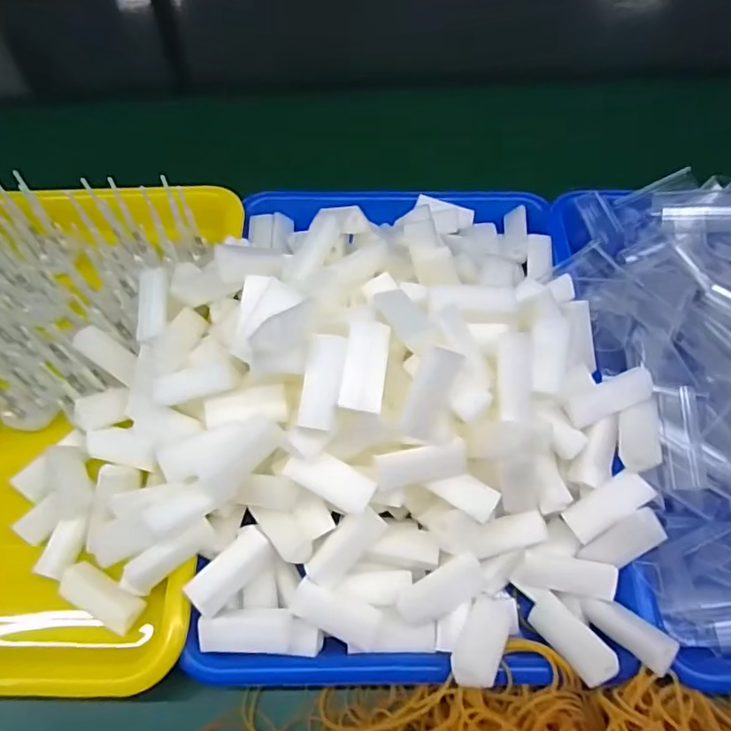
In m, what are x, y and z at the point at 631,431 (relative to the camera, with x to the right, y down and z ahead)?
(0.143, 0.036, 0.307)

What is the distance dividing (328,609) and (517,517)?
0.364 ft

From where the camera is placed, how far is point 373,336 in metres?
0.28

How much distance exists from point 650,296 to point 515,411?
152mm

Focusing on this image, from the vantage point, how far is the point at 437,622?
29.6 cm

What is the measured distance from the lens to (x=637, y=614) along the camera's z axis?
292 millimetres

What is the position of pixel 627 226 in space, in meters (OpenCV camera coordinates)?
(0.189, -0.101, 0.413)

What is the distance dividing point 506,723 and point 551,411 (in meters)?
0.15

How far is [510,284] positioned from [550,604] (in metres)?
0.18

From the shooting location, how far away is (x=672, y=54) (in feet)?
4.78

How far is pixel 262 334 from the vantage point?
255 mm

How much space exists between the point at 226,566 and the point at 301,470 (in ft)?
0.20

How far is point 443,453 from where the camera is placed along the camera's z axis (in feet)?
0.93

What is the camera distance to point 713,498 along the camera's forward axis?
31.6cm

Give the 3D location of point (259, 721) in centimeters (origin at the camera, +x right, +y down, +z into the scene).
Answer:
(-5.5, 18.5, 29.7)

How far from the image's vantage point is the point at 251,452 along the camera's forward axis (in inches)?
11.12

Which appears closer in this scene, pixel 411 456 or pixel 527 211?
pixel 411 456

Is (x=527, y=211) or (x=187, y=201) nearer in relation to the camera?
(x=187, y=201)

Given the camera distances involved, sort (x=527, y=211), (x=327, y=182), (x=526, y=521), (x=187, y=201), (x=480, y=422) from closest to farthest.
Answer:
(x=480, y=422)
(x=526, y=521)
(x=187, y=201)
(x=527, y=211)
(x=327, y=182)

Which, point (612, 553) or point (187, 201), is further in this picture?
point (187, 201)

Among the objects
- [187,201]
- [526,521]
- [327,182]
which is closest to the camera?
[526,521]

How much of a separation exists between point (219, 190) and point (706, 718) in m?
0.42

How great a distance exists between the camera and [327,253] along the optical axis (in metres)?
0.35
